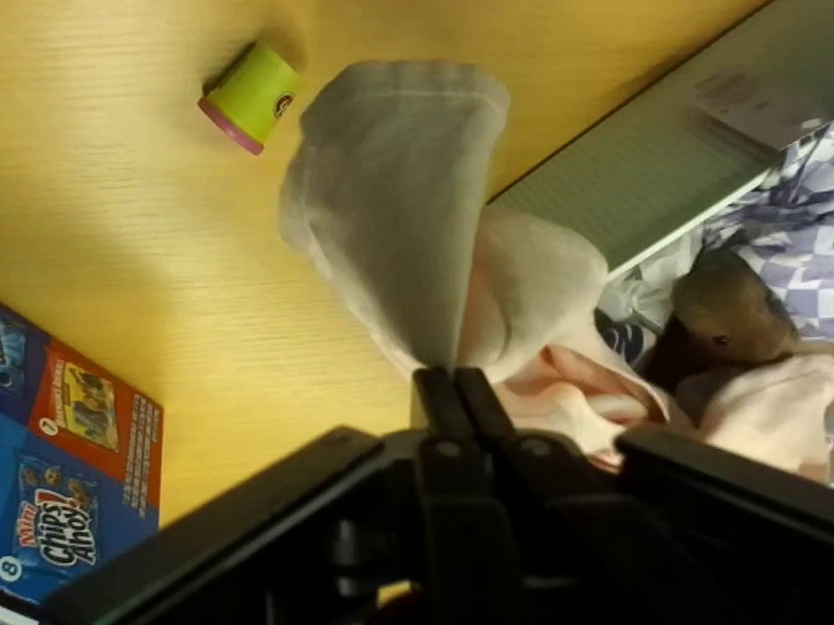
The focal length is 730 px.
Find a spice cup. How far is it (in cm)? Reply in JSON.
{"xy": [255, 95], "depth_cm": 44.9}
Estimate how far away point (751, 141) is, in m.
0.410
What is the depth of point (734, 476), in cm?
11.7
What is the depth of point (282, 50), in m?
0.470
